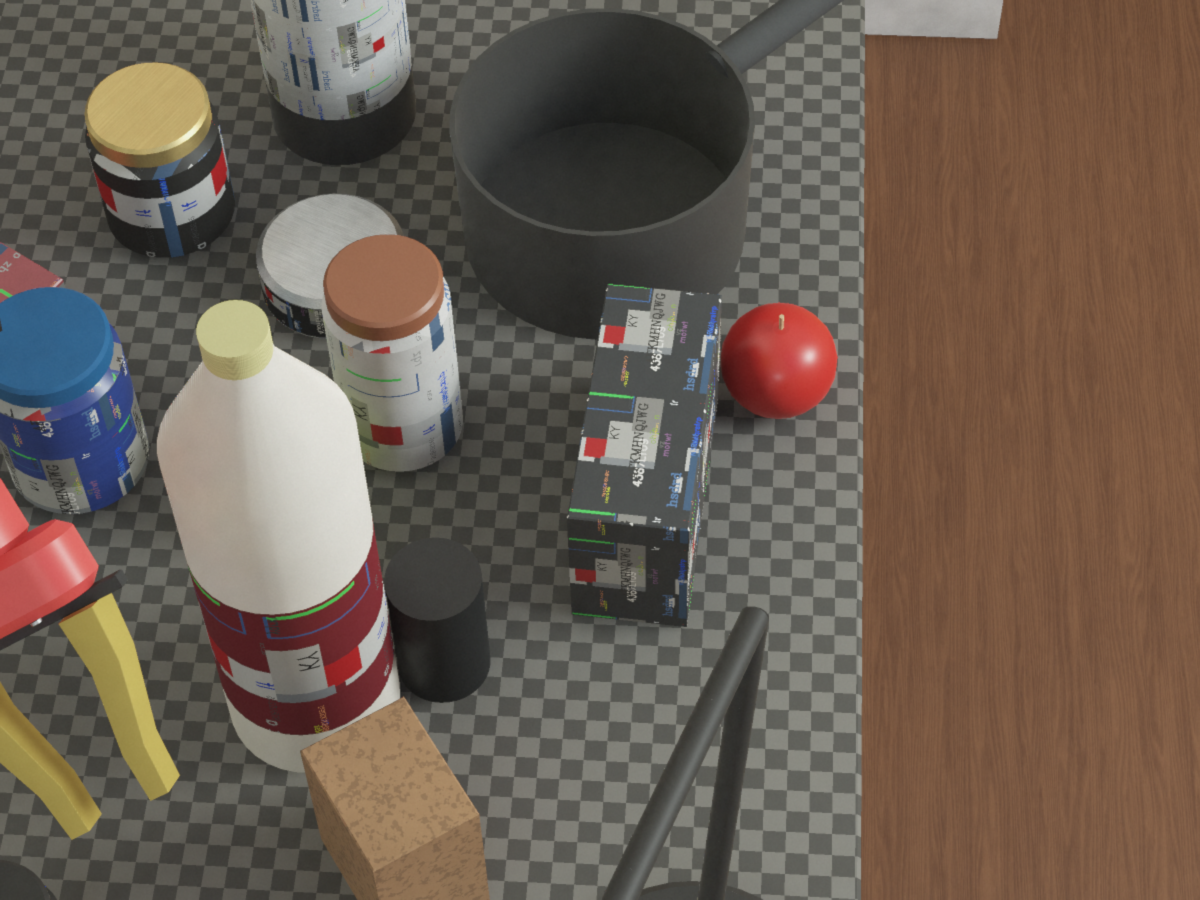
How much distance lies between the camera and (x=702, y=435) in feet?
4.177

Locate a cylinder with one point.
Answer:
(438, 619)

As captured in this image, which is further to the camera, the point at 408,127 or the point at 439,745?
the point at 408,127

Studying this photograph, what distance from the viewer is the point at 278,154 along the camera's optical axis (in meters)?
1.510

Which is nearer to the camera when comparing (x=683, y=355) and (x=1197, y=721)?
(x=683, y=355)

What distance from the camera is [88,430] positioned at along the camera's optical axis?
1.304m

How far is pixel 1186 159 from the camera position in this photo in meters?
2.576

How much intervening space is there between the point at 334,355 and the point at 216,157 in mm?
184

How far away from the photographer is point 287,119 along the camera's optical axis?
148.7 centimetres

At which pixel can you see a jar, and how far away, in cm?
[159,160], 139.5 cm

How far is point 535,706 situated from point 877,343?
1.219 meters

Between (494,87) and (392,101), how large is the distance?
0.230 feet

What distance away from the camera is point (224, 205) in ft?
4.780

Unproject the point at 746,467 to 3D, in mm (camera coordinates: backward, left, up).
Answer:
(-1374, -80, -10)

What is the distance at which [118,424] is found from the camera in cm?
132.1

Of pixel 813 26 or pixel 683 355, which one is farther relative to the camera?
pixel 813 26

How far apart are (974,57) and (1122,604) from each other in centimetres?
68.3

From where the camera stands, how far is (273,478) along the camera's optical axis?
1073 mm

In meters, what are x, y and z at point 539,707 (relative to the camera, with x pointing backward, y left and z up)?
(-1.290, 0.031, -0.132)
